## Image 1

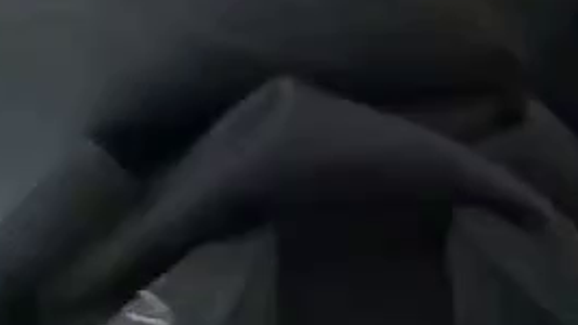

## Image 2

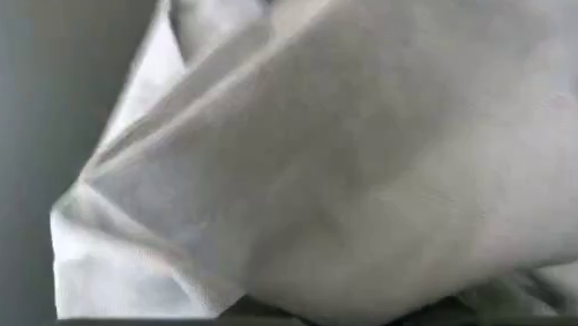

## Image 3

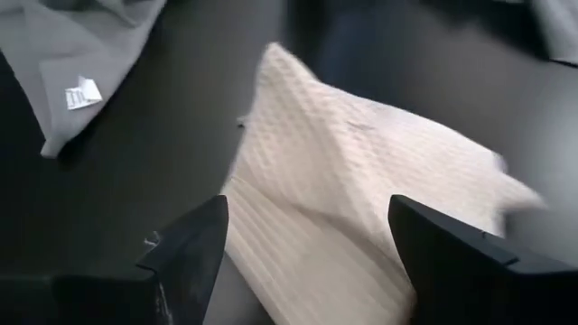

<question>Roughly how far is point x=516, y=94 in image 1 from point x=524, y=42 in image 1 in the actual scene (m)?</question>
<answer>The actual distance between point x=516, y=94 in image 1 and point x=524, y=42 in image 1 is close to 0.010 m.</answer>
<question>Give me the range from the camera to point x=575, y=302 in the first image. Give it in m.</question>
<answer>The depth of point x=575, y=302 in the first image is 0.073 m.</answer>
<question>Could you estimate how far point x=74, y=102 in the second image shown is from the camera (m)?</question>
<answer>The z-distance from the camera to point x=74, y=102 in the second image shown is 0.172 m.</answer>
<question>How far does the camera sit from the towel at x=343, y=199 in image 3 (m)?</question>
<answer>The towel at x=343, y=199 in image 3 sits 0.195 m from the camera.</answer>
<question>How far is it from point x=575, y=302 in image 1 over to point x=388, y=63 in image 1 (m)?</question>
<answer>In the real scene, point x=575, y=302 in image 1 and point x=388, y=63 in image 1 are separated by 0.068 m, point to point.</answer>
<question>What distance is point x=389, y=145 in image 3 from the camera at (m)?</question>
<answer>Along the camera's viewing axis, point x=389, y=145 in image 3 is 0.229 m out.</answer>
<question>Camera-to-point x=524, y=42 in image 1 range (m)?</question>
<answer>Point x=524, y=42 in image 1 has a depth from the camera of 0.132 m.</answer>
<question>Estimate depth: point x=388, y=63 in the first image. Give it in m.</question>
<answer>The depth at point x=388, y=63 in the first image is 0.132 m.</answer>
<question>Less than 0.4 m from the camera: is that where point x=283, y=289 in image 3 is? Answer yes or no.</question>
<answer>Yes</answer>
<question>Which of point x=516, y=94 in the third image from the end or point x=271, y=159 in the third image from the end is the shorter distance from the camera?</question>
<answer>The nearer to the camera, of point x=516, y=94 in the third image from the end and point x=271, y=159 in the third image from the end, is point x=271, y=159 in the third image from the end.</answer>
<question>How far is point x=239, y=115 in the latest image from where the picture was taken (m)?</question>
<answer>Point x=239, y=115 in the latest image lies at roughly 0.262 m from the camera.</answer>
